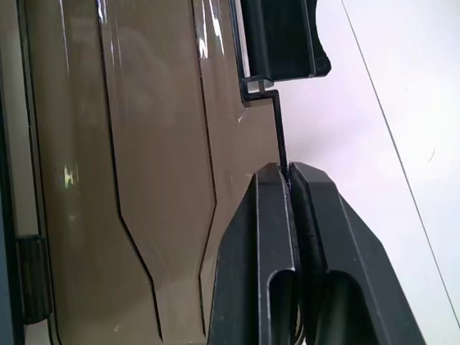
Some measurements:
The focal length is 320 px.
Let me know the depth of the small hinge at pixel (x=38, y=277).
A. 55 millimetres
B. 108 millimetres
B. 108 millimetres
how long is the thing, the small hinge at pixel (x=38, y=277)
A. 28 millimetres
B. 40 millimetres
A. 28 millimetres
